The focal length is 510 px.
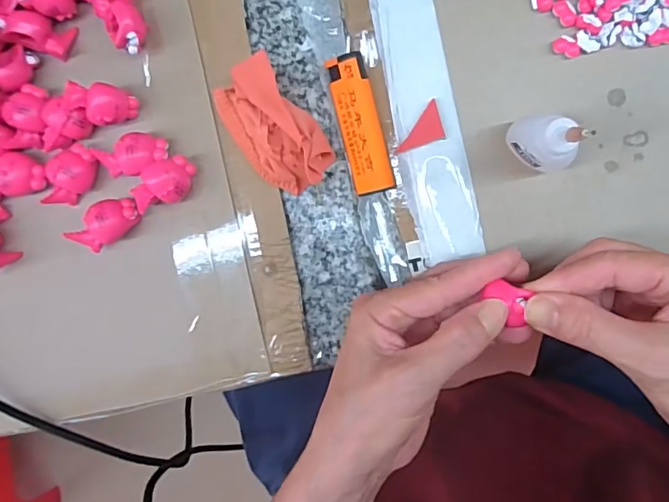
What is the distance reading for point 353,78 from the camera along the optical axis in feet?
0.940

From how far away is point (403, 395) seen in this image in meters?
0.227

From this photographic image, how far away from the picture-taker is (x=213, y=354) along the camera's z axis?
326mm

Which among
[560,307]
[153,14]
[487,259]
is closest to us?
[560,307]

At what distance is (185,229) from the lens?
31.9 centimetres

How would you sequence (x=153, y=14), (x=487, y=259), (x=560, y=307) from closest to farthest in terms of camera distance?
(x=560, y=307)
(x=487, y=259)
(x=153, y=14)

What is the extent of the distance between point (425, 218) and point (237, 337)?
0.133 m

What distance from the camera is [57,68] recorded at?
32.5cm

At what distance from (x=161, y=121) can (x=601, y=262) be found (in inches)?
10.20

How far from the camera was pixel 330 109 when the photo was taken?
30.4cm

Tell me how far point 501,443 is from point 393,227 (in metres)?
0.155

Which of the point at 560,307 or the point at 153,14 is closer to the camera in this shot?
the point at 560,307

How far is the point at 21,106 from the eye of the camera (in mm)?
314

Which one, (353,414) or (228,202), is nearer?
(353,414)

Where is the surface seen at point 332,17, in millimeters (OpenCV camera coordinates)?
(0, -138, 297)

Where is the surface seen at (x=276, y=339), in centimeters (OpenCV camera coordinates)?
(-3.3, 5.1, 31.9)

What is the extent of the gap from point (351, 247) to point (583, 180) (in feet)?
0.460

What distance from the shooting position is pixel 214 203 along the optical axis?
12.41 inches

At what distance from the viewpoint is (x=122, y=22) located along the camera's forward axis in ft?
0.958

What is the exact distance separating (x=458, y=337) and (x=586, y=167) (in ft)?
0.432

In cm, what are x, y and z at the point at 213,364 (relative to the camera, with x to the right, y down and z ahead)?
(-7.0, 6.7, 32.7)

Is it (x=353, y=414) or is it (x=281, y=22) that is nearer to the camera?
(x=353, y=414)
